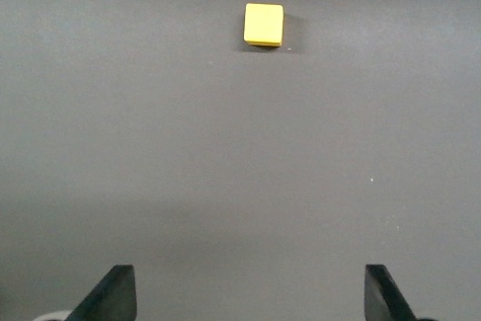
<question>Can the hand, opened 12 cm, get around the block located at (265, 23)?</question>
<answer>Yes.</answer>
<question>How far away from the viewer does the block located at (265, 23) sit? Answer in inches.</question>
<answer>It's roughly 20.8 in from the lens.</answer>
